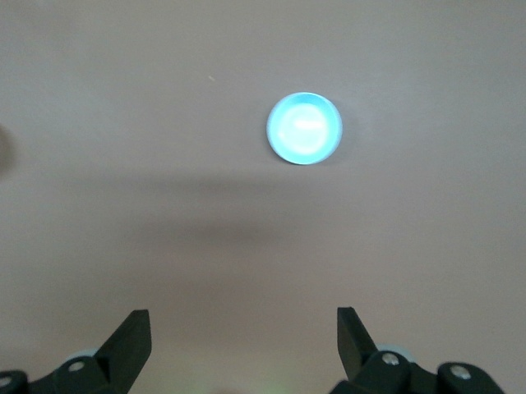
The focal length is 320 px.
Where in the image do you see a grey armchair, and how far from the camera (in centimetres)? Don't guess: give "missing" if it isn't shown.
missing
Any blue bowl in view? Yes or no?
Yes
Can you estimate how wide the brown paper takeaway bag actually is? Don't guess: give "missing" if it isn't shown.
missing
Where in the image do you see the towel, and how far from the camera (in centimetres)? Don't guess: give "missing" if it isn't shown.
missing
